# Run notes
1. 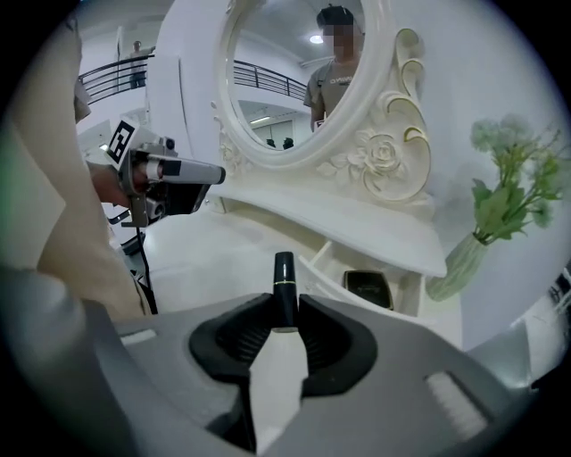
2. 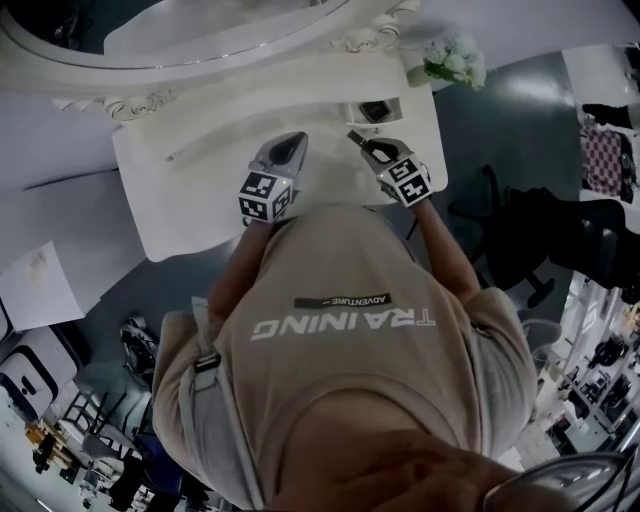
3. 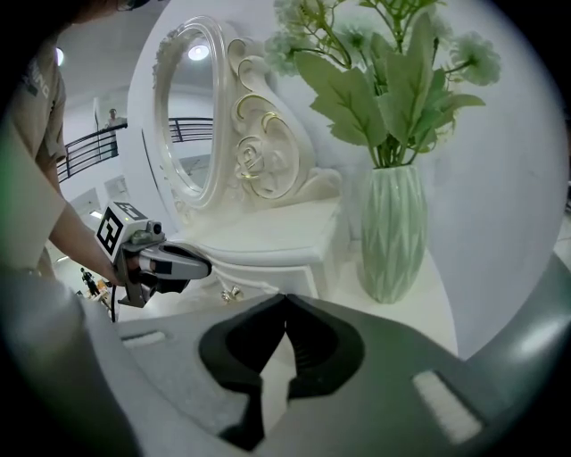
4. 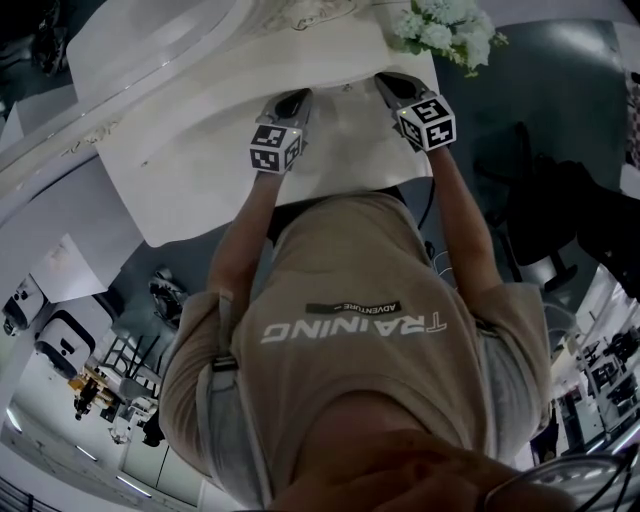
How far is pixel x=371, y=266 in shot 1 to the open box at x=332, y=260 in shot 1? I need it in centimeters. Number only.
6.9
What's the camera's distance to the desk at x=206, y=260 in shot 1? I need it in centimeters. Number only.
28.4
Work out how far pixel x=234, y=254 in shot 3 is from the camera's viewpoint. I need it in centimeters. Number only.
11.5
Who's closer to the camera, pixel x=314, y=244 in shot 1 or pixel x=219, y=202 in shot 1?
pixel x=314, y=244 in shot 1
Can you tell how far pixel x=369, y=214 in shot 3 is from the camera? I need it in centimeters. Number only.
8.9
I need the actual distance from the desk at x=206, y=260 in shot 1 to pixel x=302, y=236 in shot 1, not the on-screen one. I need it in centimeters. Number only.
23.6
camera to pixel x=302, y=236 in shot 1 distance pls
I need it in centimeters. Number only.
32.9
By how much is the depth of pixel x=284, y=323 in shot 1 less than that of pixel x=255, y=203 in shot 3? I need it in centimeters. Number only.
17.1
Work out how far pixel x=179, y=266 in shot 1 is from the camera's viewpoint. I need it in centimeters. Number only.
26.8
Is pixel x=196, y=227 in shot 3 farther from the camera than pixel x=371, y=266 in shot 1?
yes
